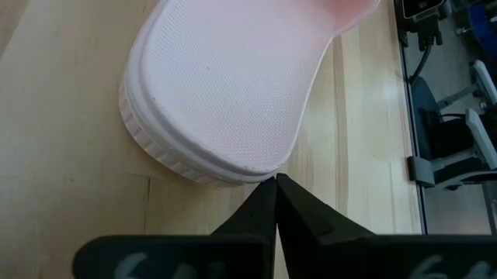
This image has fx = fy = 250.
### quick check: the pink slide at 229,85 left or right of the tool tip
Answer missing if you can't see it.
left

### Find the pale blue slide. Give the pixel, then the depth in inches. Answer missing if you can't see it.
missing

